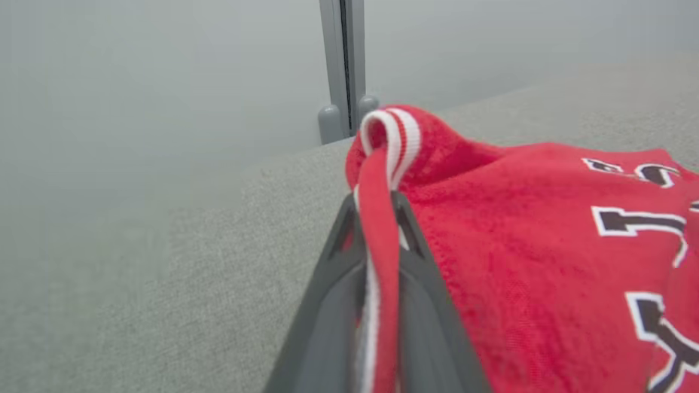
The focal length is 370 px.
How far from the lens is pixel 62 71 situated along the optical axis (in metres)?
0.443

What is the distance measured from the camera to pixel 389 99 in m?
0.624

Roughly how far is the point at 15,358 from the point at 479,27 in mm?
661

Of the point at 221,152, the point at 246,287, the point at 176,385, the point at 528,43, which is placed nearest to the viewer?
the point at 176,385

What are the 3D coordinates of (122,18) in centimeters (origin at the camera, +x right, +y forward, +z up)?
(-25.8, 42.9, 20.3)

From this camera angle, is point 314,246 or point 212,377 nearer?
point 212,377

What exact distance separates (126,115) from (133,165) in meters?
0.078

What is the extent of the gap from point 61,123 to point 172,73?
14.6cm

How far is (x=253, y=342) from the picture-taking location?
187mm

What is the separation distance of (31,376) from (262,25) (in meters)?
0.429

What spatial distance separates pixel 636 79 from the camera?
0.376 metres

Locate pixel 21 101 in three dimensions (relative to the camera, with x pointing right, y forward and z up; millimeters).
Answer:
(-382, 448, 111)

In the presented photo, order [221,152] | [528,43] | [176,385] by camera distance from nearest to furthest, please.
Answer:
[176,385] < [221,152] < [528,43]

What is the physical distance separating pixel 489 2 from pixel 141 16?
1.636 ft

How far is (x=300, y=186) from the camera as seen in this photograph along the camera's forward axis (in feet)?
0.924

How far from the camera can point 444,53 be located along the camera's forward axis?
1.972ft

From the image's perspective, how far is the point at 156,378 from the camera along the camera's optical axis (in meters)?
0.180

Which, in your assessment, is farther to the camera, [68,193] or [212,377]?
[68,193]

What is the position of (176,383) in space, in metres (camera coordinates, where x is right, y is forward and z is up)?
(-0.078, 0.177, -0.085)

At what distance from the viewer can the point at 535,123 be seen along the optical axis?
0.318 metres

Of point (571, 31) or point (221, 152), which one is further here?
point (571, 31)

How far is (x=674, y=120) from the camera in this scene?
0.995 ft

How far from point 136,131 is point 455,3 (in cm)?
50.0
